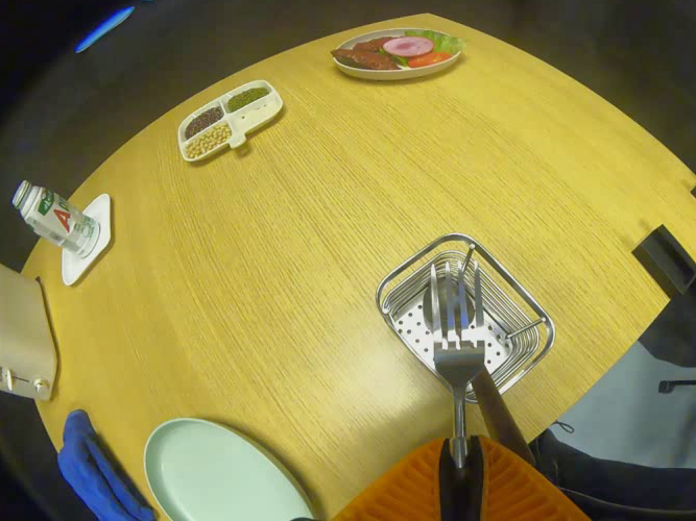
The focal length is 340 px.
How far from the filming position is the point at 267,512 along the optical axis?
0.217 meters

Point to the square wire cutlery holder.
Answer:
(521, 298)

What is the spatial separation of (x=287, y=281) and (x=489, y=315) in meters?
0.190

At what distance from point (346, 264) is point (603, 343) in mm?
256

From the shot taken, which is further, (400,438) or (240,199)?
(240,199)

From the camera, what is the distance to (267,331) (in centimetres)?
30.2

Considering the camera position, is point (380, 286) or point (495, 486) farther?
point (380, 286)

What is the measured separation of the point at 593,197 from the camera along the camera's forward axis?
0.304 m

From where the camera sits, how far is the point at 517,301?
0.266 metres

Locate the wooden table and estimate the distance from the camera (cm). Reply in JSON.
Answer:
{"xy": [312, 233], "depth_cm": 34.1}

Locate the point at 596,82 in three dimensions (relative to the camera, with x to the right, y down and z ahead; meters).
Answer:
(0.378, -0.390, 0.390)

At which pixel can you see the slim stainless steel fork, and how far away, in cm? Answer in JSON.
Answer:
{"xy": [458, 364], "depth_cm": 13.6}

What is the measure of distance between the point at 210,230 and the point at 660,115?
656 mm

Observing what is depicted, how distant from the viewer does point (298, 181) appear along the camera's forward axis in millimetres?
378

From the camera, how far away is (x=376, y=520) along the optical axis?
7.0 cm

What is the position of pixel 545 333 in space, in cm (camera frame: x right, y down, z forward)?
(16.8, 7.2, 24.7)

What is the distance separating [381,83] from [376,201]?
26.4 cm

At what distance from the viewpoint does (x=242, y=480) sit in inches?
9.21

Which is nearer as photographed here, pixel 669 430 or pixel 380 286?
pixel 380 286

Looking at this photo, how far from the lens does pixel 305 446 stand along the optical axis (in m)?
0.248
